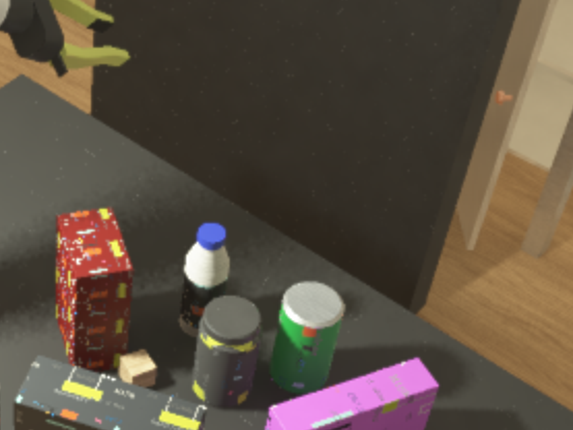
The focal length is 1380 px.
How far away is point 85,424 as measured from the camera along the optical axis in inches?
47.83

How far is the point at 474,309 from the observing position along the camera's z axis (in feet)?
9.650

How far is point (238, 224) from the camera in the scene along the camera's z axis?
172.9cm

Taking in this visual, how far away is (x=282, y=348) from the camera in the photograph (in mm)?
1509

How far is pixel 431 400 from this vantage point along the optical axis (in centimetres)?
148.6

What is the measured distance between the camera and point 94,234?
4.779ft

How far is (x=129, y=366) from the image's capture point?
1505mm
